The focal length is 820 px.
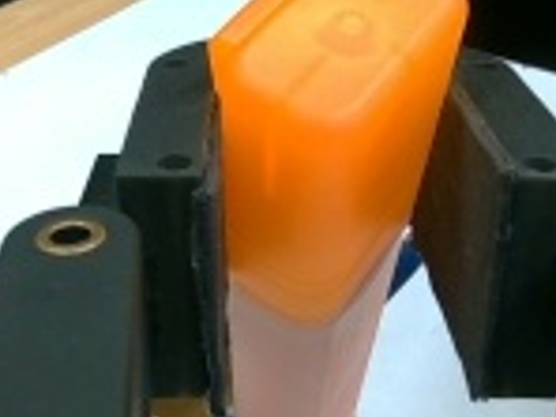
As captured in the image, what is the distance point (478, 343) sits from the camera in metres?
0.090

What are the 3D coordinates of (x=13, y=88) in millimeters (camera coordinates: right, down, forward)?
(-146, -66, 443)

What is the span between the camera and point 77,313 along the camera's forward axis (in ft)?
0.215

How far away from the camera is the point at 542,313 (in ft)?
0.285

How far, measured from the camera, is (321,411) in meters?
0.129

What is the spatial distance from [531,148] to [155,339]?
4.4 cm

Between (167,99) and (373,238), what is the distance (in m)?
0.031

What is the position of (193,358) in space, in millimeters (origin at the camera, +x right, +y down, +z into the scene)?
(-9, 16, 87)

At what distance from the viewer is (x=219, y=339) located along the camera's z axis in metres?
0.088

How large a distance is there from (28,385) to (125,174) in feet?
0.085

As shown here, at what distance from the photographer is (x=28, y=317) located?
6.5cm

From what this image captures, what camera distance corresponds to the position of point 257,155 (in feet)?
0.307

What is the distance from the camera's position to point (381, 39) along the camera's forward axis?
95 mm

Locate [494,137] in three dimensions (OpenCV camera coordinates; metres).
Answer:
(0.023, -0.008, 0.088)

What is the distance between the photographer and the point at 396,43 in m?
0.095
